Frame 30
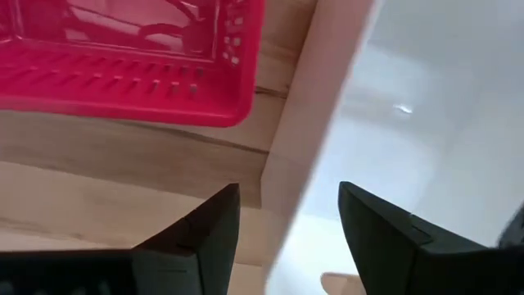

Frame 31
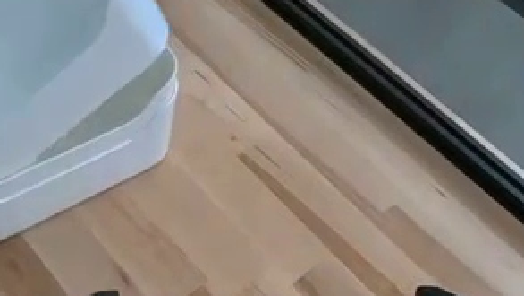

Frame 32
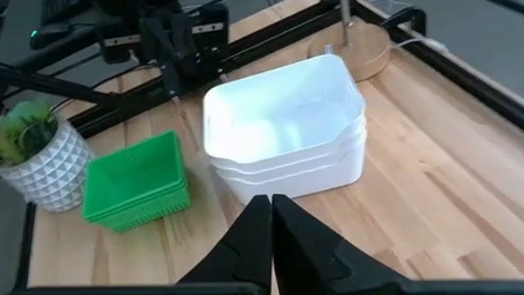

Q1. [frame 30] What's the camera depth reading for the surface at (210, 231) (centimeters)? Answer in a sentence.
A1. I'd estimate 6.6 centimetres.

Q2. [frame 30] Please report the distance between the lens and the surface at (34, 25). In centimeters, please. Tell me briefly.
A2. Somewhere near 12.8 centimetres.

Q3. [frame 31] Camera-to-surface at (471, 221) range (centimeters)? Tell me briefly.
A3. 48.9 centimetres or so.

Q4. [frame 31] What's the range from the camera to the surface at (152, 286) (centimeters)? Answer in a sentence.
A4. It's roughly 42.6 centimetres from the lens.

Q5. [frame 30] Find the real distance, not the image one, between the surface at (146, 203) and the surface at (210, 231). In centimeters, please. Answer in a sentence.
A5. I'd say 13.2 centimetres.

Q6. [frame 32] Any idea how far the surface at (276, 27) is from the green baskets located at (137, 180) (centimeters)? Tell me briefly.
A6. About 44.8 centimetres.

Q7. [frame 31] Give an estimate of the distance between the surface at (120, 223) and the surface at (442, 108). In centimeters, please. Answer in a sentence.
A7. They're about 30.2 centimetres apart.

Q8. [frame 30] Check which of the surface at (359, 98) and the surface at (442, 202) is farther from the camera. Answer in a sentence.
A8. That's the surface at (442, 202).

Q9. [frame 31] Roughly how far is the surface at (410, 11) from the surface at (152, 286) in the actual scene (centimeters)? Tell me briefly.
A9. 168.5 centimetres or so.

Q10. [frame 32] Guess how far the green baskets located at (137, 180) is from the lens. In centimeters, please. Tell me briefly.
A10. Roughly 58.9 centimetres from the viewpoint.

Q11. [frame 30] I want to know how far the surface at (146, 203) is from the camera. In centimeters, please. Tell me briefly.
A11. 17.8 centimetres, roughly.

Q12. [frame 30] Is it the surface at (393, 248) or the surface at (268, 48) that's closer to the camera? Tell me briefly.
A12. the surface at (393, 248)

